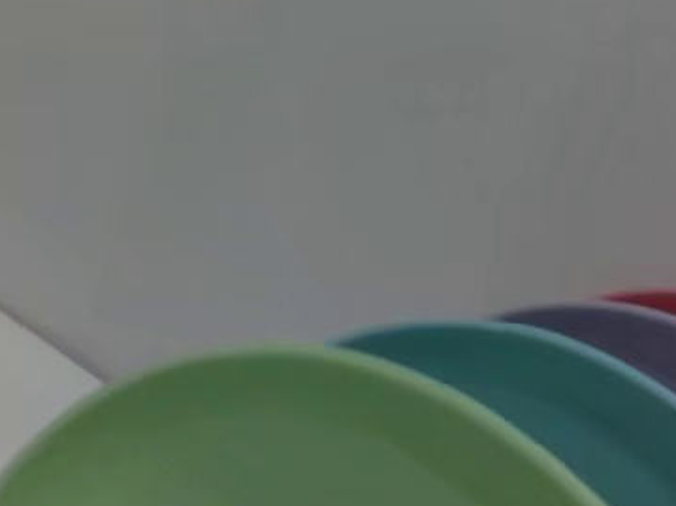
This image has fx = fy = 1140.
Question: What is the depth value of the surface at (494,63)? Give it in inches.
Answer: 20.6 inches

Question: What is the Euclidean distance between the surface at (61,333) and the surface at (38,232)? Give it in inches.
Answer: 2.7 inches

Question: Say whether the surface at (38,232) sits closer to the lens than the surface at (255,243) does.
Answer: no

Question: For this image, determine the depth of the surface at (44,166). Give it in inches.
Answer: 29.6 inches

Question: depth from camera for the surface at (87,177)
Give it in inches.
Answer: 28.6 inches

